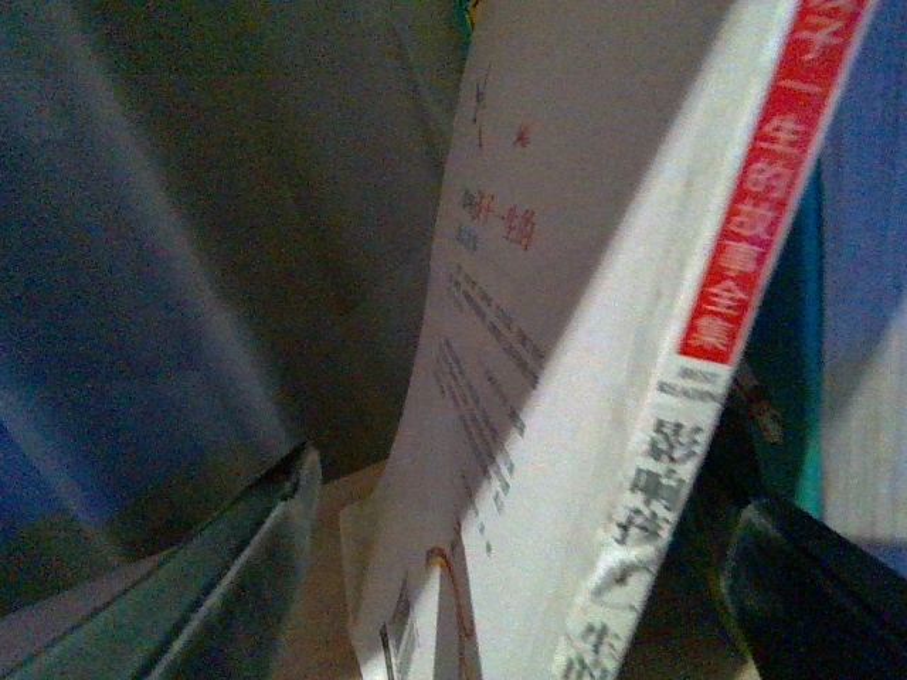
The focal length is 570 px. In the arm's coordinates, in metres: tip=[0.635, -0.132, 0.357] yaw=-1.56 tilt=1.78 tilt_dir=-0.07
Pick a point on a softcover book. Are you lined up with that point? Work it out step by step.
Softcover book: at (595, 369)
Going straight down, the gripper lands at: (502, 466)
Error right in the picture ≈ 0.017 m
Error up in the picture ≈ -0.022 m (measured parallel to the ground, though from here the point appears above the landing spot)
Picture right, in the arm's axes = (cos(yaw), sin(yaw)) = (cos(-1.56), sin(-1.56)) = (0.011, -1.000)
Picture up, in the arm's axes = (-sin(yaw), cos(yaw)) = (1.000, 0.011)
Move = error right × picture right + error up × picture up = 0.017 × (0.011, -1.000) + (-0.022) × (1.000, 0.011) = (-0.022, -0.017) m
Goal = tip + move = (0.635, -0.132) + (-0.022, -0.017) = (0.613, -0.149) m
Distance to move = √((-0.022)² + (-0.017)²) = 0.028 m
Lined up (within 0.02 m)? 0.028 ≥ 0.02, so no
